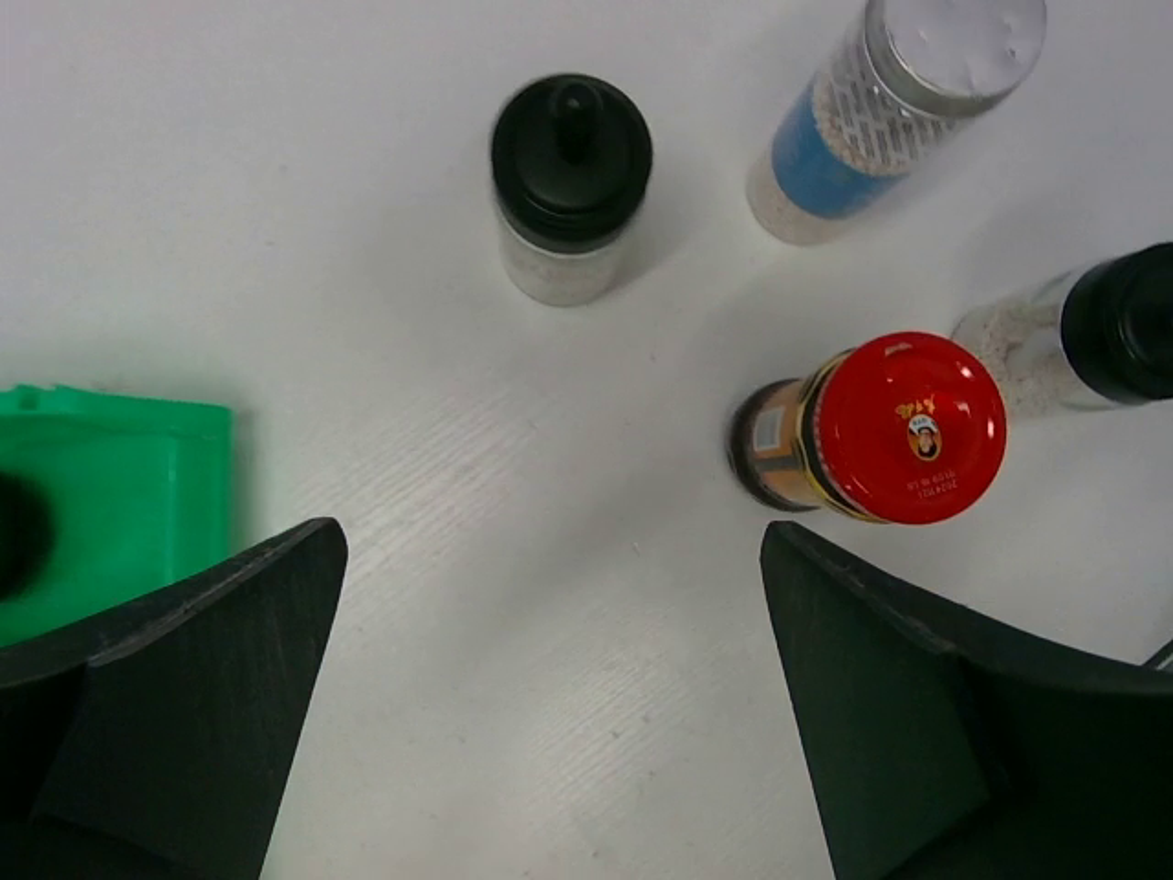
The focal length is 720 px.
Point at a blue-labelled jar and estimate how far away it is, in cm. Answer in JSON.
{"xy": [919, 68], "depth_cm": 22.8}
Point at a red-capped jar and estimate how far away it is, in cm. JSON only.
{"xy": [889, 435], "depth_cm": 23.5}
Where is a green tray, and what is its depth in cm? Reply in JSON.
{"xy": [132, 472], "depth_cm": 34.7}
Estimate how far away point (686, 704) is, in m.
0.361
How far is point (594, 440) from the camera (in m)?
0.364
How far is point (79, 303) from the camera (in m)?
0.352
